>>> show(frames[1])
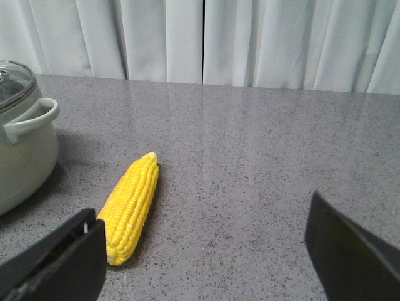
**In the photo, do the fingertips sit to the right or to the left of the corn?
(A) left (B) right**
B

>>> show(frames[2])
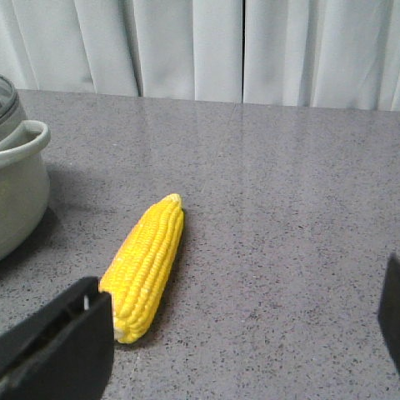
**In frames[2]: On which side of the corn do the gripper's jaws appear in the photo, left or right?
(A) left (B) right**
B

